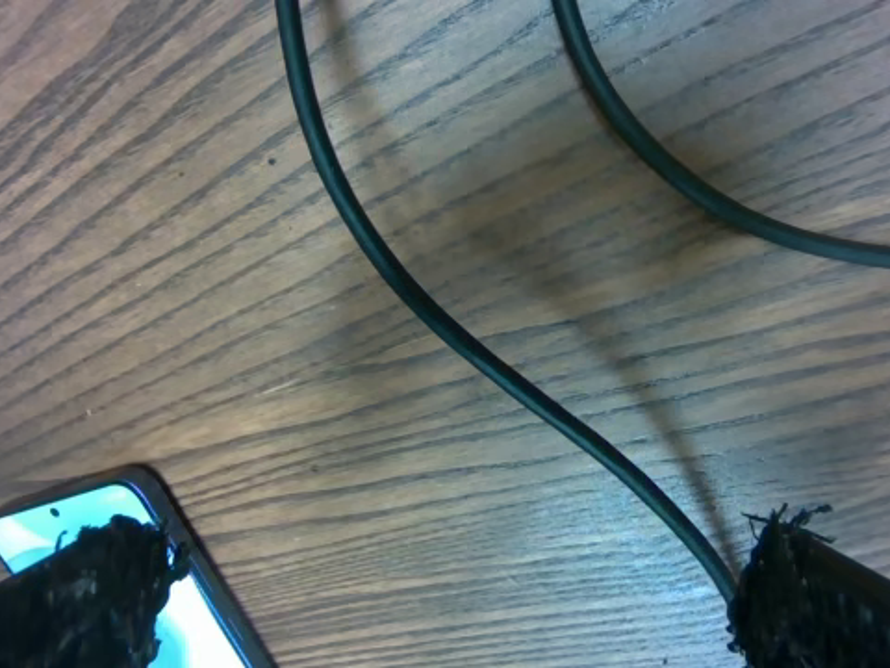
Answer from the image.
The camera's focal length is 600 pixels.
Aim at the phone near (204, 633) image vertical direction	down
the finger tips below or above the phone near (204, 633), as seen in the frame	above
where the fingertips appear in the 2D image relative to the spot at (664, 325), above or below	below
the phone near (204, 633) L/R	left
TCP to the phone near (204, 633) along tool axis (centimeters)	6.6
